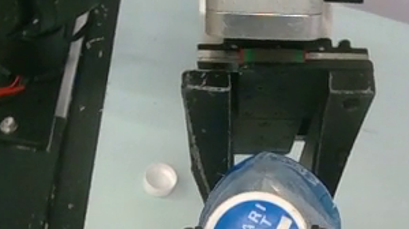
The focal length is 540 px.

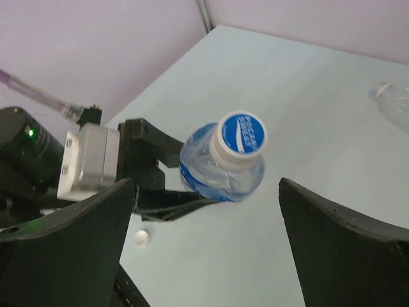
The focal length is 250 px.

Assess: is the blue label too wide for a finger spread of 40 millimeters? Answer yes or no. No.
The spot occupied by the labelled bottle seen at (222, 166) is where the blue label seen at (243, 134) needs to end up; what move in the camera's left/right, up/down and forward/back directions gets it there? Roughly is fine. Left: 11 millimeters / down: 19 millimeters / forward: 22 millimeters.
